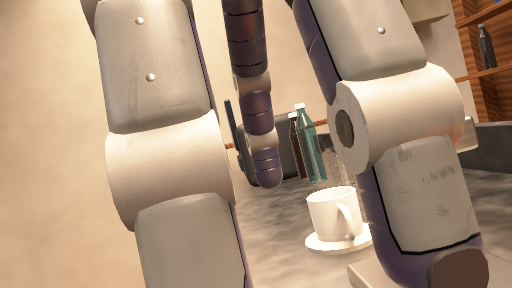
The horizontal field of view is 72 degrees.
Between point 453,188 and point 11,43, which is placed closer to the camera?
point 453,188

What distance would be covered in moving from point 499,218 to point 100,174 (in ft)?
10.29

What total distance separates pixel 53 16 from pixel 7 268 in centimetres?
225.0

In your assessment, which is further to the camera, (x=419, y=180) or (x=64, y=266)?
(x=64, y=266)

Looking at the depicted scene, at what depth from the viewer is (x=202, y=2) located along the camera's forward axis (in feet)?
10.44

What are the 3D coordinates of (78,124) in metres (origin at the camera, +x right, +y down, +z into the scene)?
(-1.575, -0.173, 3.107)

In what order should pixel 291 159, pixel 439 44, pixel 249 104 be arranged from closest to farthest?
pixel 249 104 → pixel 291 159 → pixel 439 44

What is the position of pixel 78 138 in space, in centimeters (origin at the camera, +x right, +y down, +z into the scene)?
(-157.6, -4.9, 310.8)

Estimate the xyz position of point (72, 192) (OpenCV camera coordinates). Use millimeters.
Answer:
(-1630, 431, 3110)

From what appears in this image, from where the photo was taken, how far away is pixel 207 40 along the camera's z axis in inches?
125.62

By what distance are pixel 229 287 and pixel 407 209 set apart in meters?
0.04

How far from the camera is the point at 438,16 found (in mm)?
3066

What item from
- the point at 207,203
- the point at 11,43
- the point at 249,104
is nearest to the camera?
the point at 207,203

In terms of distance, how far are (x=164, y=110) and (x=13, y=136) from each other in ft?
11.97

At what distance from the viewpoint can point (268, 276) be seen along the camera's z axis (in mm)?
541

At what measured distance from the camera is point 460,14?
2420mm

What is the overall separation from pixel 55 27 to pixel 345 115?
3.63 metres

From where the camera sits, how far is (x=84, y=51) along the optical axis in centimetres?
310.4

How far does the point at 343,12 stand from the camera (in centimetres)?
9.2

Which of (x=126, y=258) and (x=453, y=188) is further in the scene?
(x=126, y=258)

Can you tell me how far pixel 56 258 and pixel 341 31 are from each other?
12.003ft

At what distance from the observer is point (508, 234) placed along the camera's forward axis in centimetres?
48.0

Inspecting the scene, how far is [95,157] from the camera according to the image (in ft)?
10.24
